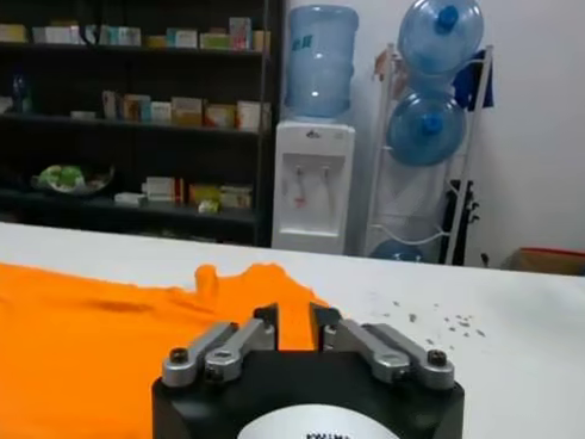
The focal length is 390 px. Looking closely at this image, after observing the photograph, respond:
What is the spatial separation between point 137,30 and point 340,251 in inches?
49.80

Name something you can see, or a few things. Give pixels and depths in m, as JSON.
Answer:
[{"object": "shirt", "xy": [33, 334], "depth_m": 0.369}]

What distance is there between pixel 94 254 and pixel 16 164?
195.7 cm

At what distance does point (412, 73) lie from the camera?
1.423m

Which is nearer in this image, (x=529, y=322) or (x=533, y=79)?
(x=529, y=322)

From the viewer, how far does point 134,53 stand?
5.676 ft

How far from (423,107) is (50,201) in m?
1.657

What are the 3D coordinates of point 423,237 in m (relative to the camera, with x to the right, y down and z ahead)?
(0.632, 0.089, 1.915)

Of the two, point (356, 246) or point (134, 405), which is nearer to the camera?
point (134, 405)

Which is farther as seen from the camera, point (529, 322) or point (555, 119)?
point (555, 119)

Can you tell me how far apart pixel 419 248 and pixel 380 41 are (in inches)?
35.50

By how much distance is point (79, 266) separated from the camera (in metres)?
0.510

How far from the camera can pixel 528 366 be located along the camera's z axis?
376 mm

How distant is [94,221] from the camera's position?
202.4cm

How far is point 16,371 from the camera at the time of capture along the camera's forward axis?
0.322 m

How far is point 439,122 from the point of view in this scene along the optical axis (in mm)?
1314

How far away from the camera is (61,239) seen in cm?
58.6

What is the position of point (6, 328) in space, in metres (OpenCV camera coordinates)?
(-0.286, 0.109, 0.374)
